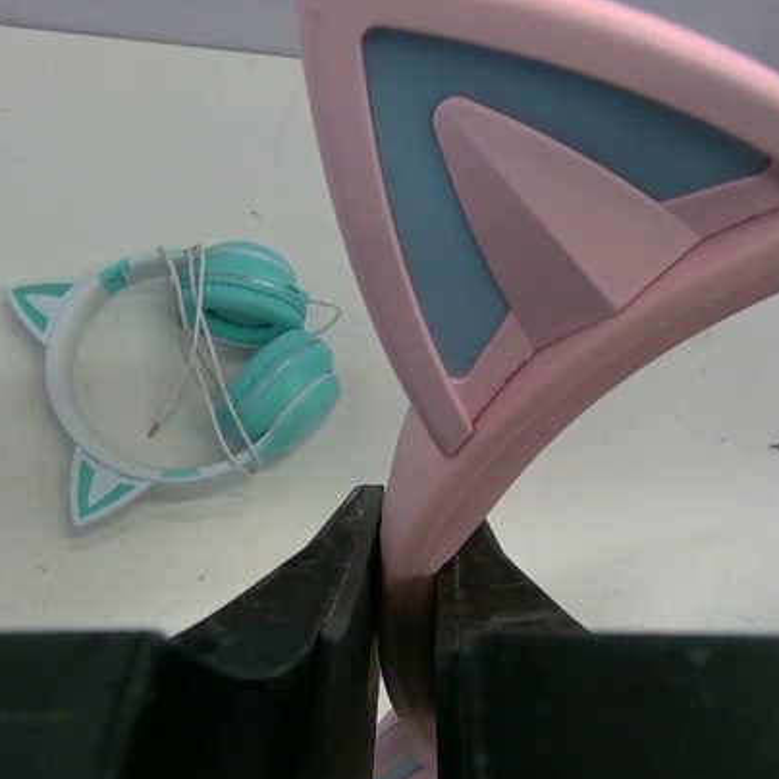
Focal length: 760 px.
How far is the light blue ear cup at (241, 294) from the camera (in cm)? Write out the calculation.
True span ≈ 7.0 cm
Edges: (203, 294), (307, 294)
Apparent span = 307 - 203 = 104 px
Distance from the camera = focal length × true span / apparent span = 760 × 7.0 / 104 = 51.2 cm
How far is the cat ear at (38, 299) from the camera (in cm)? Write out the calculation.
True span ≈ 3.2 cm
Edges: (14, 287), (57, 309)
Apparent span = √((57 - 14)² + (309 - 287)²) = 48 px
Distance from the camera = focal length × true span / apparent span = 760 × 3.2 / 48 = 50.7 cm
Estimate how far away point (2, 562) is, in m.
0.461
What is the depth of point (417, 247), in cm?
7.7
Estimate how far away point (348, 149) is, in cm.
7.0
